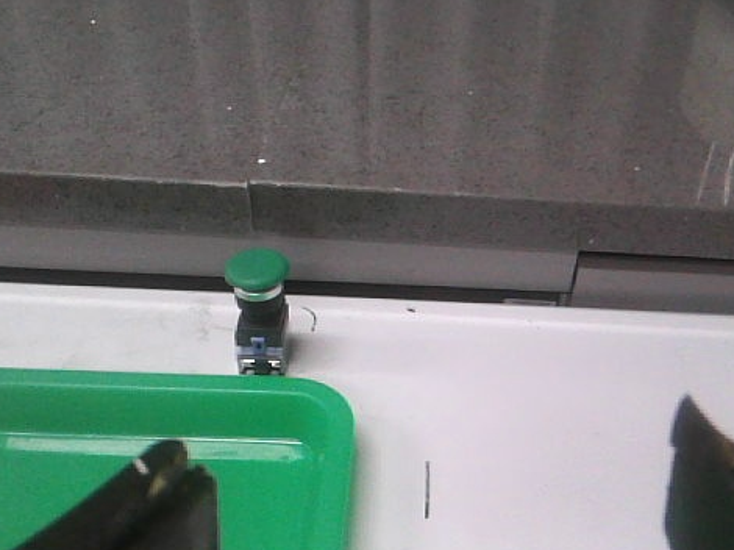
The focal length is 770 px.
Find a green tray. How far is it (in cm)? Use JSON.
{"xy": [21, 441], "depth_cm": 43.7}
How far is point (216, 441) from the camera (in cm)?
44.4
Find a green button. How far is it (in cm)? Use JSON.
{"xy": [260, 269], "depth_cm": 45.7}
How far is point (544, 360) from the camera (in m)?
0.516
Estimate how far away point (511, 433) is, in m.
0.463
